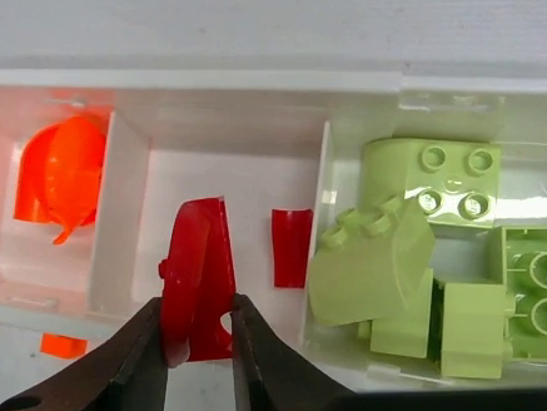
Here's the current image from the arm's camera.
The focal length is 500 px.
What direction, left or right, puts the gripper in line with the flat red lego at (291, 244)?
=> Right
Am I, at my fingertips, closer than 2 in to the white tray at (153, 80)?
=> No
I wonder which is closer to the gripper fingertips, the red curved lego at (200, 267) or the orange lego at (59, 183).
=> The red curved lego
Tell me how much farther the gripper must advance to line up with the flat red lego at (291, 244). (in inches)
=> Approx. 1.9 in
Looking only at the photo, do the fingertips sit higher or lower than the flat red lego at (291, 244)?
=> Lower
